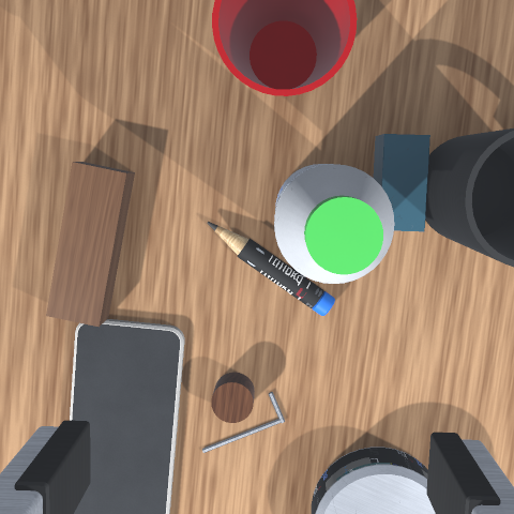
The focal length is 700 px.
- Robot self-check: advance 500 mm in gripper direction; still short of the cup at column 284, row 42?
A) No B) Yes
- A
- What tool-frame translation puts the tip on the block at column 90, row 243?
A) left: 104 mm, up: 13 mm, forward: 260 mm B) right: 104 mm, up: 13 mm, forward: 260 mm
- A
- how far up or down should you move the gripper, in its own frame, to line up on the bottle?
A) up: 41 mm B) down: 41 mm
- A
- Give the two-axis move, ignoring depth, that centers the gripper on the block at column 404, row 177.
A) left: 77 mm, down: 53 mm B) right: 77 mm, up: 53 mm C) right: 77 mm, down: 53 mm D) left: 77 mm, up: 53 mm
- B
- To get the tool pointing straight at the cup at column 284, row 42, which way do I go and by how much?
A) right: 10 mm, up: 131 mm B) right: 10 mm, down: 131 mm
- A
